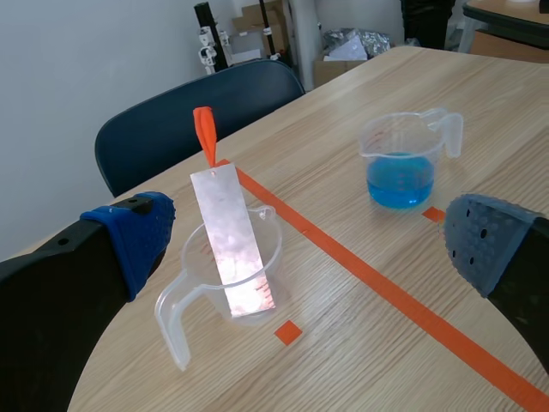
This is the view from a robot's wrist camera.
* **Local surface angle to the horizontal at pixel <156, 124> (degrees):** 54
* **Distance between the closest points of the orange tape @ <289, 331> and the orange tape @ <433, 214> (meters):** 0.198
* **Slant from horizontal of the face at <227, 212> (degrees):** 55
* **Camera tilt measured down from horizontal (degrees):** 40
